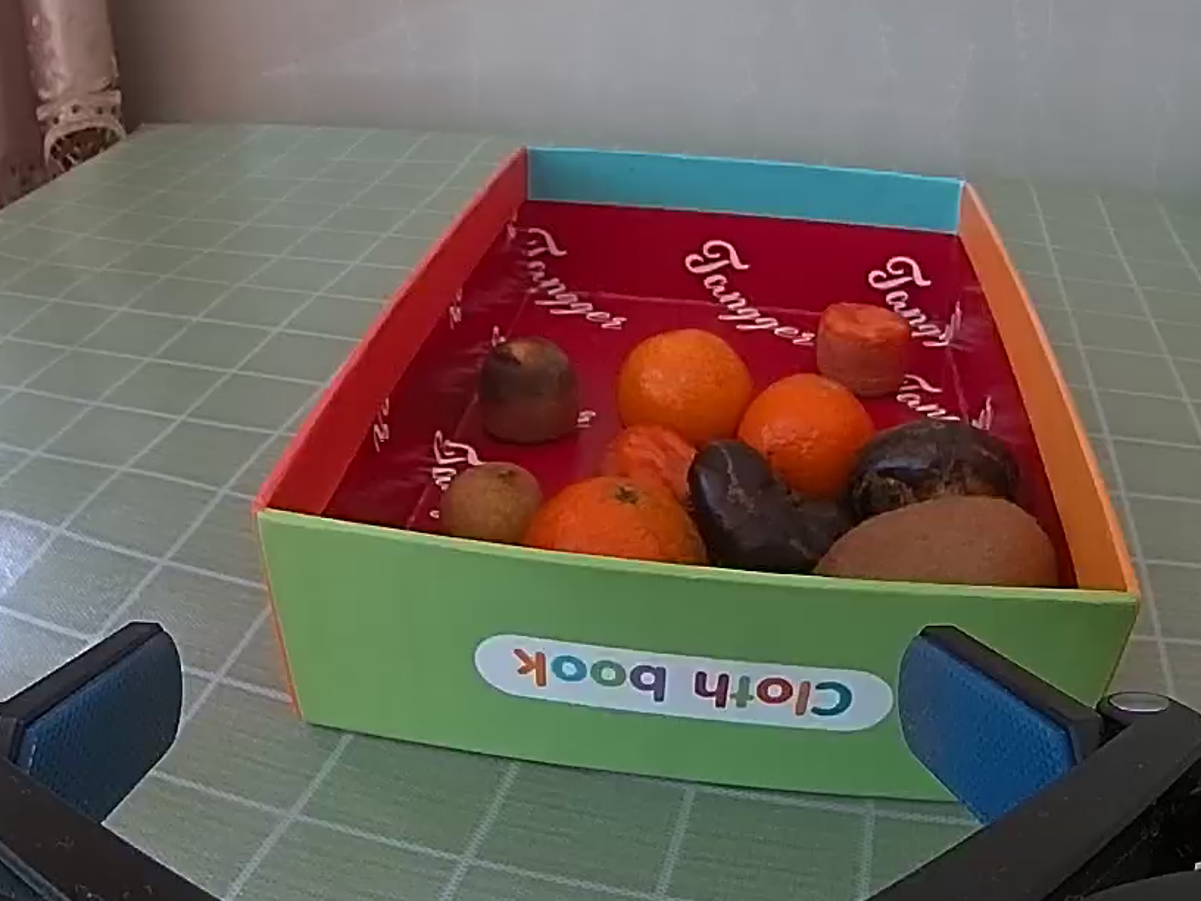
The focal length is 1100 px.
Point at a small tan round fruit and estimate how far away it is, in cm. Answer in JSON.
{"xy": [524, 379], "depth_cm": 31.9}
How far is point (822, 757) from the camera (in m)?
0.202
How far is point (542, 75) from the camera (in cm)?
64.7
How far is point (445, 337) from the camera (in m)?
0.322
